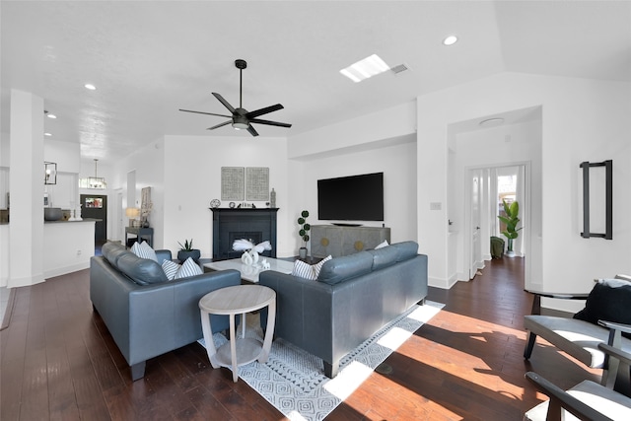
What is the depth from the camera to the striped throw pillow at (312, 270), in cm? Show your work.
Edge pixels: (293, 264), (332, 259)
Physical size across the line of sight: about 34.1 cm
Size in pixels = sqrt((332 - 293)^2 + (264 - 259)^2) = 39 px
Focal length: about 260 px
Depth = focal length * physical size / size in pixels = 260 * 34.1 / 39 = 227.3 cm
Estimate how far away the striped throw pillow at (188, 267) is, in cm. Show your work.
Edge pixels: (173, 278), (203, 272)
Physical size across the line of sight: about 28.4 cm
Size in pixels = sqrt((203 - 173)^2 + (278 - 272)^2) = 31 px
Depth = focal length * physical size / size in pixels = 260 * 28.4 / 31 = 238.2 cm
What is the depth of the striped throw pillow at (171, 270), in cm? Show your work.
Edge pixels: (176, 263), (168, 280)
Physical size across the line of sight: about 18.0 cm
Size in pixels = sqrt((176 - 168)^2 + (280 - 263)^2) = 19 px
Depth = focal length * physical size / size in pixels = 260 * 18.0 / 19 = 246.3 cm
